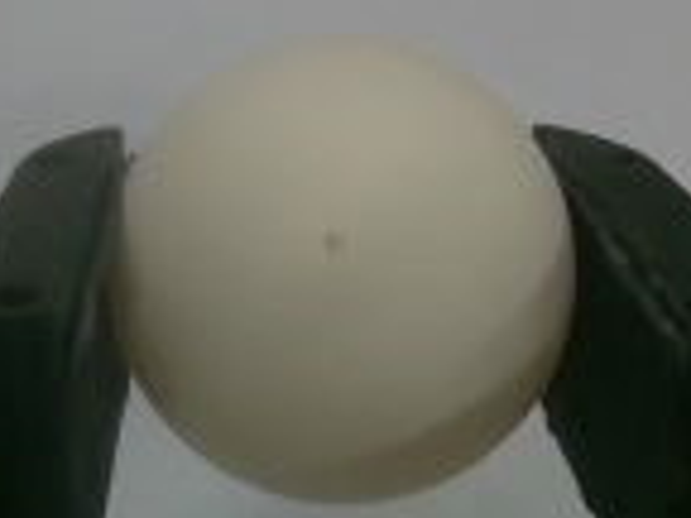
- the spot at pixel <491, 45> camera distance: 257 millimeters
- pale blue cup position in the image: Can't see any pale blue cup
